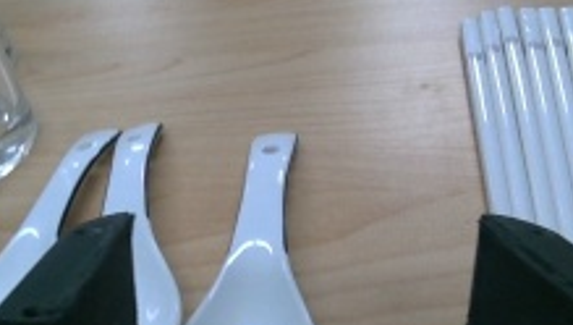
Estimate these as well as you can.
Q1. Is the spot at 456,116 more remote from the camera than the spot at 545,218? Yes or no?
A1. yes

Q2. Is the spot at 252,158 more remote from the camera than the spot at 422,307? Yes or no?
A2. yes

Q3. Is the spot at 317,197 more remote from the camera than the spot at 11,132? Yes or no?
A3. no

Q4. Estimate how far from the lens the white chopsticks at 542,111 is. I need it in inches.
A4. 8.5

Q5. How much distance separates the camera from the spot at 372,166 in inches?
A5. 8.4

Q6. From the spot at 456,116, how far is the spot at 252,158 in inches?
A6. 3.3

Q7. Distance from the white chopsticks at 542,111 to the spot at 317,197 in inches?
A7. 3.5

